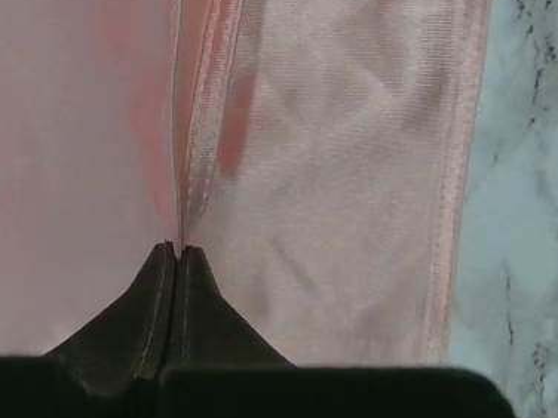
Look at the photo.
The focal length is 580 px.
Work out which of the spot at pixel (48, 9) and the spot at pixel (340, 271) is closer to the camera.
The spot at pixel (48, 9).
what is distance of the spot at pixel (186, 89) to the camera
No need to be exact. Say it as you would aloud.
Seventeen centimetres.
In this picture, how far from the camera is the spot at pixel (269, 154)? No need to be exact. Say it as you would aloud.
Eighteen centimetres.
Range to the spot at pixel (49, 274)? No need to be exact. Say it as you would aloud.
Eighteen centimetres.
Could you work out the distance between the spot at pixel (49, 274) and the spot at pixel (269, 154)? No need to be exact. Say it as you would aloud.
Eight centimetres.
Give me the depth of the spot at pixel (67, 82). No need to be exact. Say it as you would aloud.
Seventeen centimetres.
How far is the spot at pixel (186, 89) from the spot at pixel (67, 82)? No need to be exact. Say it as you would aloud.
Four centimetres.
